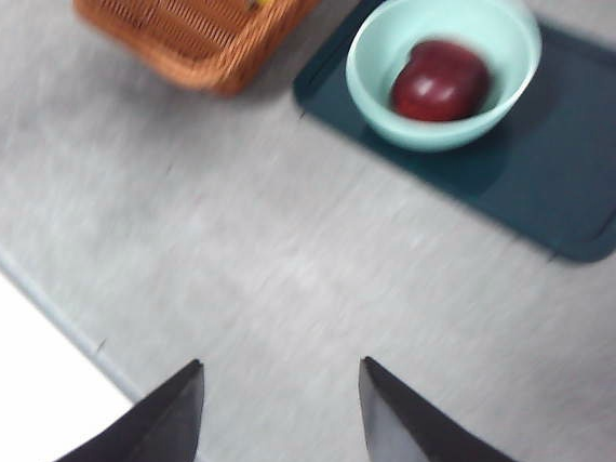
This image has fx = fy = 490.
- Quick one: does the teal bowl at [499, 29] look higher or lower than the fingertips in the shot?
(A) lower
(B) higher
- B
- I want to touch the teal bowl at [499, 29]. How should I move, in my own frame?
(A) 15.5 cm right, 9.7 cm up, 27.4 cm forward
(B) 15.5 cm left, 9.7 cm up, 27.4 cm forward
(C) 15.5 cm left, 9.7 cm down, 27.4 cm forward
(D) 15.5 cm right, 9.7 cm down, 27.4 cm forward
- A
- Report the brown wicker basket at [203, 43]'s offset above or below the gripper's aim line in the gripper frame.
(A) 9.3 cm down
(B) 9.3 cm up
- B
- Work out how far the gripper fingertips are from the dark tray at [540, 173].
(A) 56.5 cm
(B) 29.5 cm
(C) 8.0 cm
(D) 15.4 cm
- B
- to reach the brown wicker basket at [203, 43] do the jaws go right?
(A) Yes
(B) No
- B
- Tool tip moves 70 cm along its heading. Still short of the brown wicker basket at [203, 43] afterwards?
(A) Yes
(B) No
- B
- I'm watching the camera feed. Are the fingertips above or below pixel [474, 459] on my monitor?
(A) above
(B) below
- A
